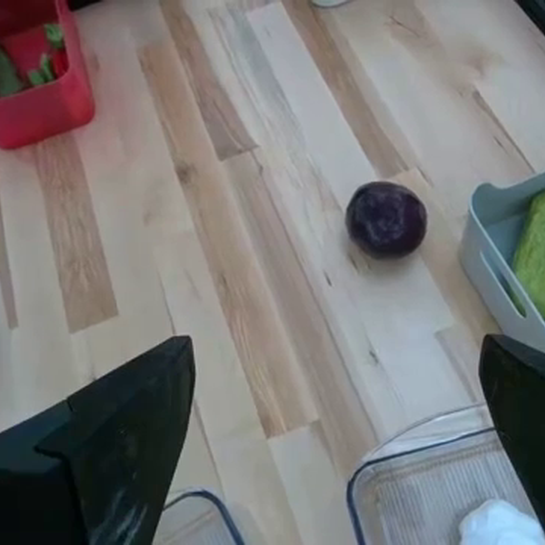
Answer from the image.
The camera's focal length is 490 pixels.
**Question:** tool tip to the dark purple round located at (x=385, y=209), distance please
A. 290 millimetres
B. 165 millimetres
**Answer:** A

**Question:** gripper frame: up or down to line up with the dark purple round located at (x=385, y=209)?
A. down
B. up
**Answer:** A

